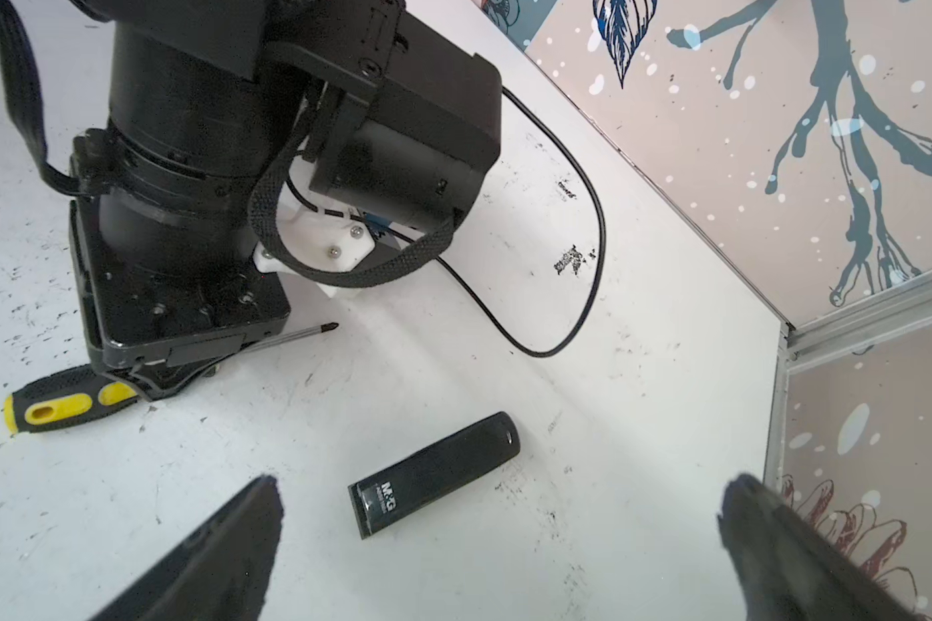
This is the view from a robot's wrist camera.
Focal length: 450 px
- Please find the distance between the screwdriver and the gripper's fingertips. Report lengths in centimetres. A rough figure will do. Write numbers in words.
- Twenty-five centimetres.
